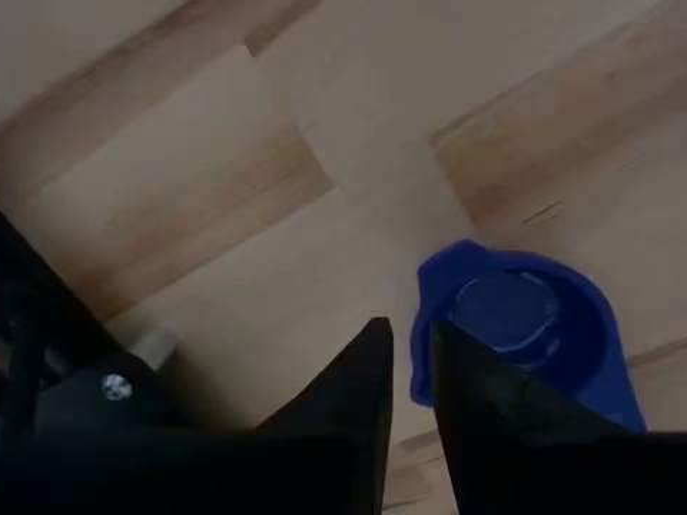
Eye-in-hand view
camera to pixel x=593, y=229 distance pls
Measure in millimetres. Roughly is fine. 128
I want to know how far pixel x=317, y=77 is from the camera. Measure in millimetres. Roughly is fine. 125
Compared with pixel x=16, y=338, is pixel x=348, y=358 closer to the camera? Yes
Which is closer to the camera if you compare pixel x=544, y=405 and pixel x=274, y=356? pixel x=544, y=405
What's the depth of pixel x=55, y=36 in this frame in millimetres? Roughly is fine. 133
Straight-line distance, pixel x=544, y=405 to pixel x=317, y=77 in millimetres? Roughly is fine. 99
